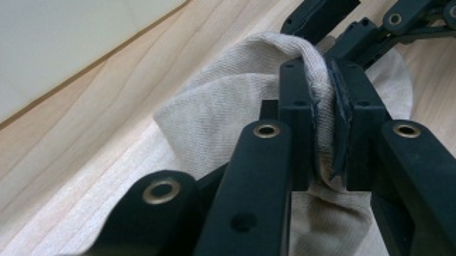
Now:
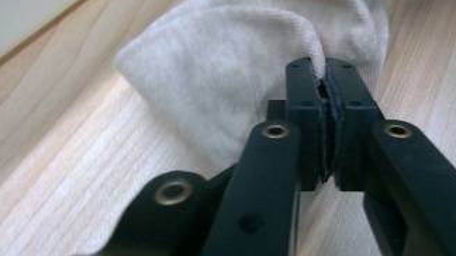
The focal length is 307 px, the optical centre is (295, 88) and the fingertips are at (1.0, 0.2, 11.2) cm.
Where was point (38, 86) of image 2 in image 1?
[83, 117]
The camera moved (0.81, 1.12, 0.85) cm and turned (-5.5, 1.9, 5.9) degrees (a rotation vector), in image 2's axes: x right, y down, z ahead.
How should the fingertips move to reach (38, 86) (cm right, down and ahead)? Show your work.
In image 1: (83, 117)
Lens distortion: small
With the camera's turn undone = (83, 117) rotated by (5.5, -1.9, -5.9) degrees = (72, 110)
Disparity in x = 72 − 38 = 34 px
Pixels from centre = 72 − 295 = -223 px
Depth = (focal length × move right − pixels from centre × move ahead) ÷ disparity = (307 × 0.81 − (-223) × 0.85) ÷ 34 = (248.67 − (-189.55)) ÷ 34 = 438.22 ÷ 34 = 12.9 cm
Right of the camera ≈ -11.0 cm
Down from the camera ≈ -0.1 cm
From the fingertips = (right, down, depth) − fingertips = (-11.0, -0.1, 12.9) − (1.0, 0.2, 11.2) = (-12.0, -0.3, 1.7) cm
Would closing now pinch that exact spot? no
